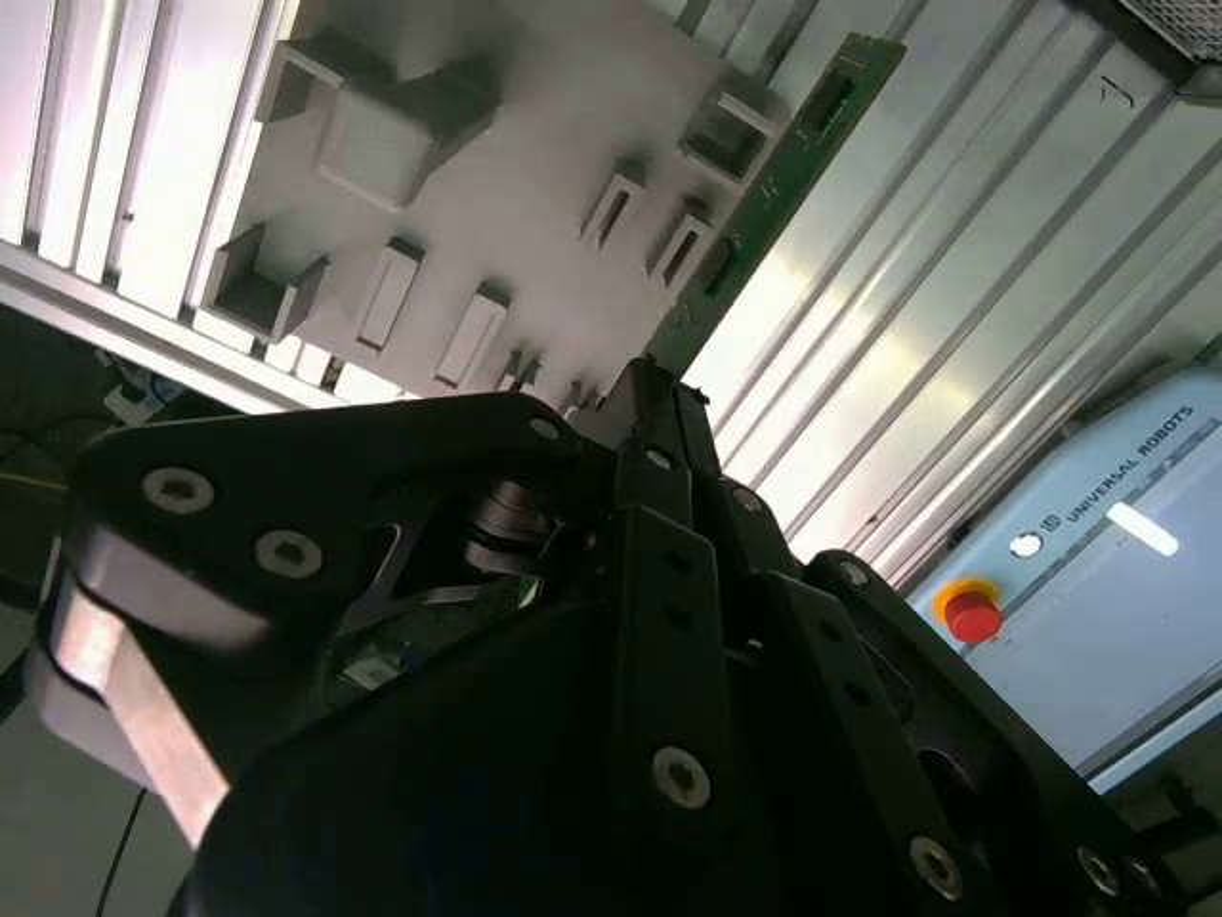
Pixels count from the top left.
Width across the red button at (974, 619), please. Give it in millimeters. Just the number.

28

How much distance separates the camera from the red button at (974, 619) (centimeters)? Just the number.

42.4

